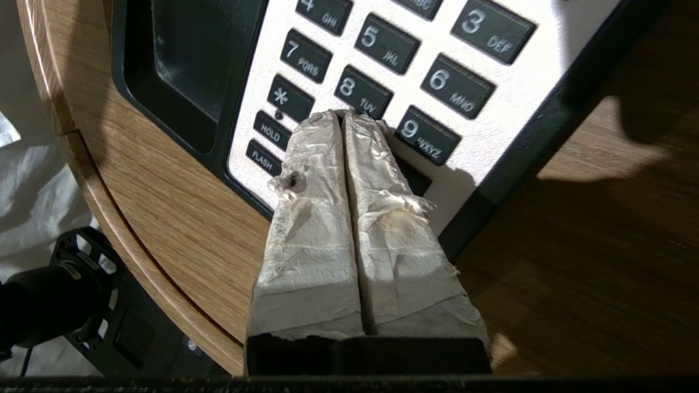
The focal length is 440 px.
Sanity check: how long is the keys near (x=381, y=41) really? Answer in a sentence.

Tip to tip, the keys near (x=381, y=41) measures about 0.015 m.

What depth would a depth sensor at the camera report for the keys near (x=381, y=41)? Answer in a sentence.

The keys near (x=381, y=41) sits 0.108 m from the camera.

